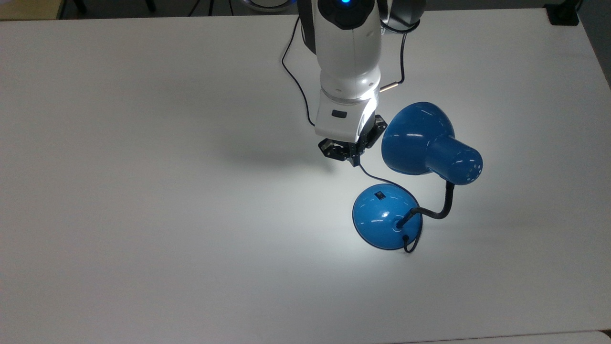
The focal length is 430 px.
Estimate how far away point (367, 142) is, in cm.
76.6
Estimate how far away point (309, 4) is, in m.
0.58
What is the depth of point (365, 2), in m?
0.51
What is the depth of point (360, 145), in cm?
74.4
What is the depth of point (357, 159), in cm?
79.2
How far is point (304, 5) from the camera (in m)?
0.59
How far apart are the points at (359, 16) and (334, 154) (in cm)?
28.4
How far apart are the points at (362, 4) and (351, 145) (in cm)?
27.4
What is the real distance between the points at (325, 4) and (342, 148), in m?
0.31
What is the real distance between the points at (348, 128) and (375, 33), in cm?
13.5
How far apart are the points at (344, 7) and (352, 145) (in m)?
0.28
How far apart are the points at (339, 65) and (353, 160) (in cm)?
27.9
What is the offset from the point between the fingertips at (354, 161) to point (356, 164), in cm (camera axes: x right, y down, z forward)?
0.2, 0.6, -1.2
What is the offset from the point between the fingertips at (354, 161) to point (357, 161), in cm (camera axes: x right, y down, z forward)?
0.4, 0.0, -1.6
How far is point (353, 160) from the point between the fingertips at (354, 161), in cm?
2.2
